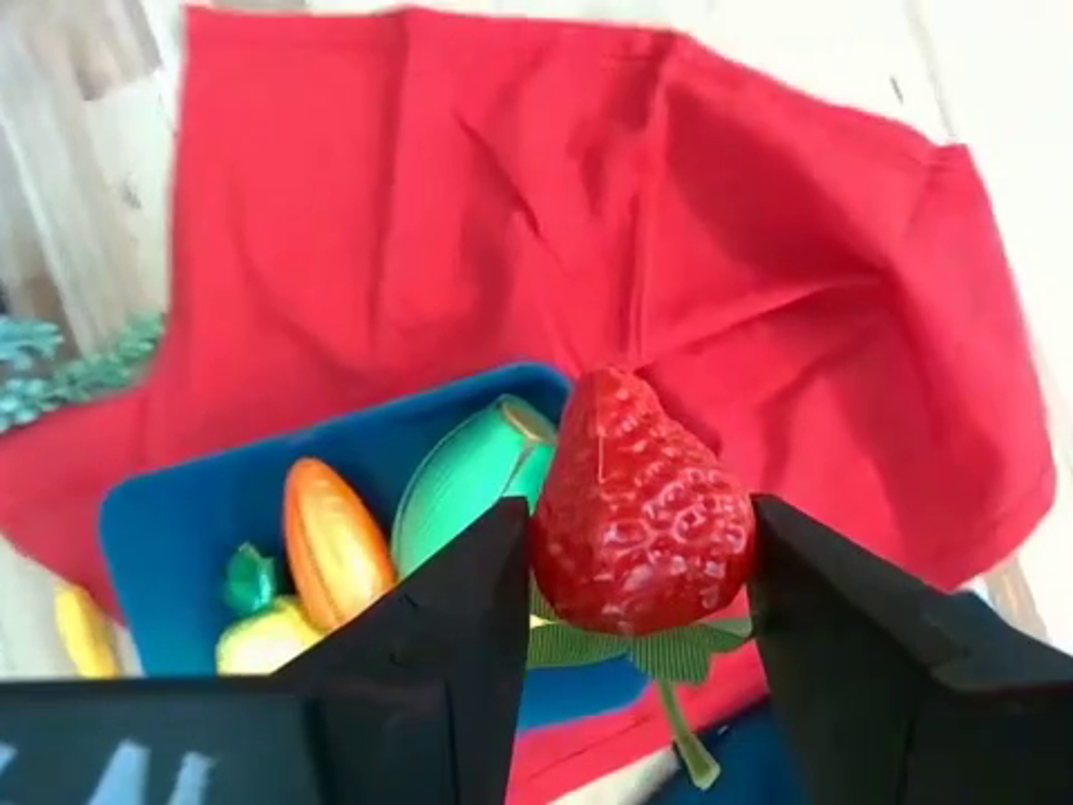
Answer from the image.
If this photo were flipped vertically, top to bottom, would the blue tupperware be on the left or right side of the red strawberry at pixel (640, 526)?
left
With only rightward moves allowed in the camera's view, which of the blue tupperware or the red strawberry at pixel (640, 526) should be moved to close the gap between them?
the blue tupperware
If a sonar at the camera pinged, whose echo would come back first, the blue tupperware or the red strawberry at pixel (640, 526)?
the red strawberry
Rebuilding this photo as paper cutout layers, should the red strawberry at pixel (640, 526) be placed behind the blue tupperware?
no
